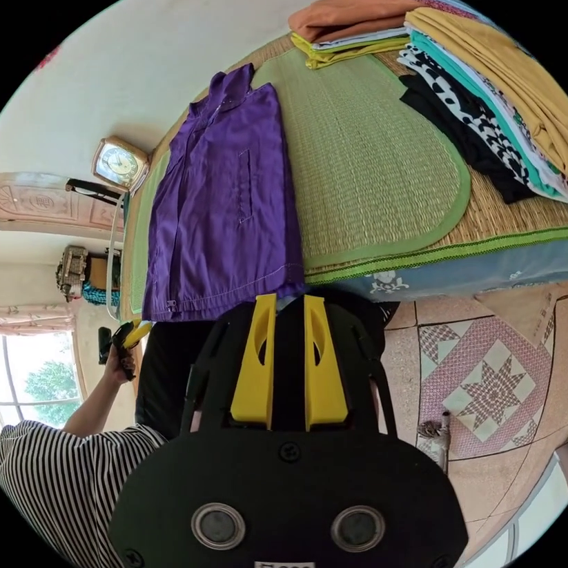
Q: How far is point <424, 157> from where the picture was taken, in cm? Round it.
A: 14 centimeters.
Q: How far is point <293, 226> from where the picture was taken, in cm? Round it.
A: 22 centimeters.
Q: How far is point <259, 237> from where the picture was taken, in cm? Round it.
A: 25 centimeters.
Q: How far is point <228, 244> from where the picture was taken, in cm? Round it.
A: 29 centimeters.
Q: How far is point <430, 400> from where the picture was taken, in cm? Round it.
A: 45 centimeters.
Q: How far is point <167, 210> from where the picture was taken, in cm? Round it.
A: 46 centimeters.
